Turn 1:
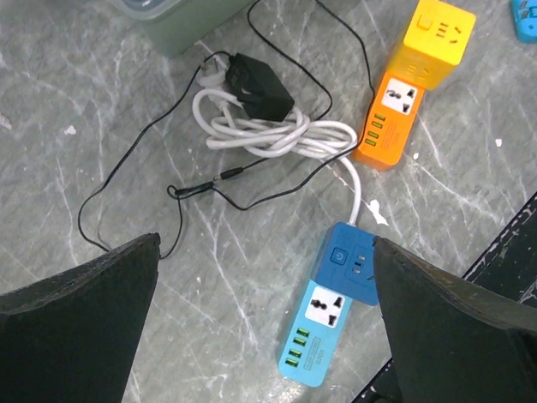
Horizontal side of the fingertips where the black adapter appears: left
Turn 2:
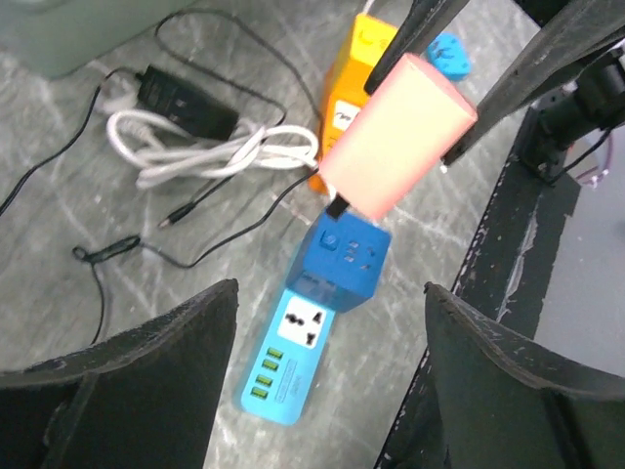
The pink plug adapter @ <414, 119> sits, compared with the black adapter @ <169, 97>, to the right in the photo.
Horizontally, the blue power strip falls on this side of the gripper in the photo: left
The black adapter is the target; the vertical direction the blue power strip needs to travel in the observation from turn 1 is up.
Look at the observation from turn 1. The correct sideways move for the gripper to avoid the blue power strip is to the left.
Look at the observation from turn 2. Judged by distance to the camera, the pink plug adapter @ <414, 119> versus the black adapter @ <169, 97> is closer.
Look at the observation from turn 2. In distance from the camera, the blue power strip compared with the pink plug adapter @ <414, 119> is farther.
